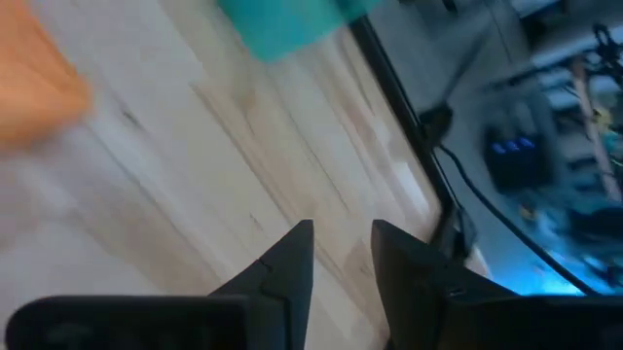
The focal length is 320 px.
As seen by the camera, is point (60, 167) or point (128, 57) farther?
point (128, 57)

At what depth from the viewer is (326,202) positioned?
1.022ft

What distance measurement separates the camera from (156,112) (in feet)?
0.71

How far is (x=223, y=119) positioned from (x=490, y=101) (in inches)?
116.50

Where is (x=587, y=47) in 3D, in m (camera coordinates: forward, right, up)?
(2.743, 2.419, 1.136)

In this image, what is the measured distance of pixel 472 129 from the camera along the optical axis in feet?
7.90

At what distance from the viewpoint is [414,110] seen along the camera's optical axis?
436 millimetres

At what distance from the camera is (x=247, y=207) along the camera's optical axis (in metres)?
0.25

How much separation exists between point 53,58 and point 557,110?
12.193 ft

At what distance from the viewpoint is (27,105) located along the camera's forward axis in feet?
0.56

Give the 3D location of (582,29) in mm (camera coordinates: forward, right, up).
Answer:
(2761, 2390, 1298)

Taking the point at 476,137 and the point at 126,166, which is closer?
the point at 126,166

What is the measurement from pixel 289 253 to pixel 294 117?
0.787 feet

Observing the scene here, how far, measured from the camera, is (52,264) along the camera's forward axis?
16.5 cm

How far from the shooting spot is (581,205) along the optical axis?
2.90 metres

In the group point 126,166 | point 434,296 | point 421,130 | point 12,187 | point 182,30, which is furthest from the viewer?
point 421,130

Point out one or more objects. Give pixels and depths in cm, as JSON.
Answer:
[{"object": "towel", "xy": [34, 92], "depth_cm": 17.3}]

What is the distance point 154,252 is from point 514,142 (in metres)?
3.18
